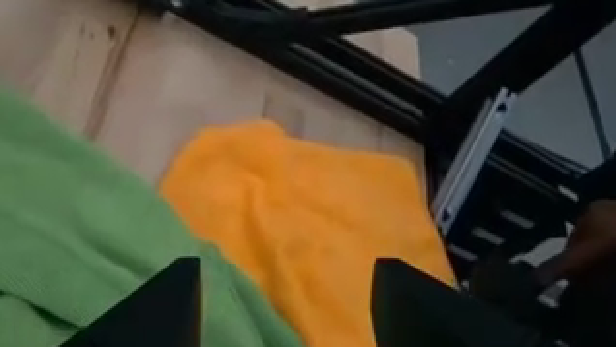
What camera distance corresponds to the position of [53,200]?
39.9 centimetres

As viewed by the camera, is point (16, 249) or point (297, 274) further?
point (297, 274)

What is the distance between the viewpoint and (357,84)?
669 millimetres

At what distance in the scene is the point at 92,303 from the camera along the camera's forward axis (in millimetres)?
361

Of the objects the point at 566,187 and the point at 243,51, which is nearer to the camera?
the point at 243,51

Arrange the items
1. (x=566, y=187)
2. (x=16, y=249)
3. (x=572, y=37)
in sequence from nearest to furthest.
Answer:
(x=16, y=249), (x=572, y=37), (x=566, y=187)

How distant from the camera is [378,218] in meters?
0.578

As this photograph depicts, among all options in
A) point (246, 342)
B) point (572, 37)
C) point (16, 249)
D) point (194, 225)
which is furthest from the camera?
point (572, 37)

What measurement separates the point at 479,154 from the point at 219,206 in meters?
0.284

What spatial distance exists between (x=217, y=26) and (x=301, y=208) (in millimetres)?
196

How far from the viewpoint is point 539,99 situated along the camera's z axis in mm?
3018

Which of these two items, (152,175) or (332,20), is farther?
(332,20)

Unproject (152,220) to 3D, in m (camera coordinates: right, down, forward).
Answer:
(-0.112, 0.033, 0.438)

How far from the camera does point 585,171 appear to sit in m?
0.817

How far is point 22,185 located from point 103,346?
1.190ft

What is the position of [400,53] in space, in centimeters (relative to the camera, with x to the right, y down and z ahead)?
(10.7, -14.3, 76.7)

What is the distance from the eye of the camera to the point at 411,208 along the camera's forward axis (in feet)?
2.001

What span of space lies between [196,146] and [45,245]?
16.2 cm

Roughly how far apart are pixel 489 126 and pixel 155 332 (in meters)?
0.597

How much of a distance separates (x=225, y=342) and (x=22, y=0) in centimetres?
32.0

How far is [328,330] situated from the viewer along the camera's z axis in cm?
48.1

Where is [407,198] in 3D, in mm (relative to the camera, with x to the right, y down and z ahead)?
(93, 24, 613)

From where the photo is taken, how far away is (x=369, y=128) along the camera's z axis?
66.1 centimetres
